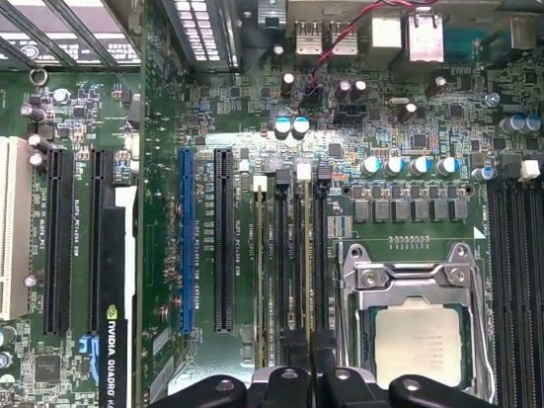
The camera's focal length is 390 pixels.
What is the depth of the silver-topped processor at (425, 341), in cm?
19.5
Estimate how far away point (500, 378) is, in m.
0.197
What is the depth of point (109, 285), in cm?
12.7
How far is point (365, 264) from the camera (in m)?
0.197
